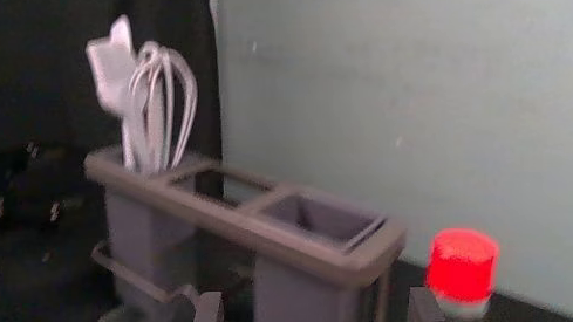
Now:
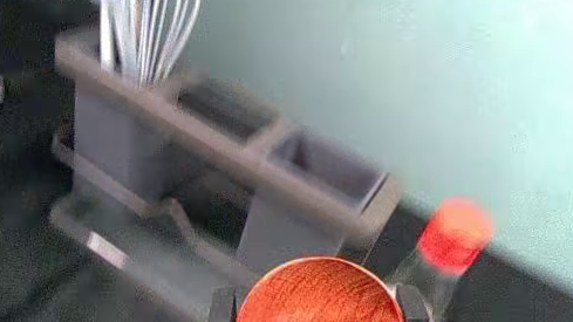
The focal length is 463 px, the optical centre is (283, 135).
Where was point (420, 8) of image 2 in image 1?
[458, 89]
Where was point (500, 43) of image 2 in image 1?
[551, 104]
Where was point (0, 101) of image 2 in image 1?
[54, 220]
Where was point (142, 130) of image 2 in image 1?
[161, 221]
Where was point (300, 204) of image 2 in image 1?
[289, 252]
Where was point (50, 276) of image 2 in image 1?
out of view
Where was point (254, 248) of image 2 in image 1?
[270, 320]
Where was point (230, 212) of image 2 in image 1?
hidden
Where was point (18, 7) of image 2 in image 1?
hidden
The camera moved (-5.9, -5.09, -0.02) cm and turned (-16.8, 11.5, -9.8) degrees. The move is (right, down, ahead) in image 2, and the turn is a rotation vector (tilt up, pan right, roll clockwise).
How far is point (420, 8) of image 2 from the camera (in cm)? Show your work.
Same point in image 1: (458, 89)
Lens distortion: small
With the camera's turn undone = (458, 89) rotated by (16.8, -11.5, 9.8) degrees = (382, -25)
Shift in x = 382 - 420 = -38 px
Pixels from centre = 382 - 283 = 99 px
Depth = (focal length * move right - pixels from centre * move ahead) / shift = (463 * (-5.9) - 99 * (-0.02)) / (-38) = (-2731.7 - (-1.98)) / (-38) = -2729.72 / (-38) = 71.8 cm
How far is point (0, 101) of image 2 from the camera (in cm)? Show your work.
Same point in image 1: (54, 220)
Lens distortion: small
With the camera's turn undone = (54, 220) rotated by (16.8, -11.5, 9.8) degrees = (-78, 31)
Shift in x = -78 - 0 = -78 px
Pixels from centre = -78 - 283 = -361 px
Depth = (focal length * move right - pixels from centre * move ahead) / shift = (463 * (-5.9) - (-361) * (-0.02)) / (-78) = (-2731.7 - 7.22) / (-78) = -2738.92 / (-78) = 35.1 cm
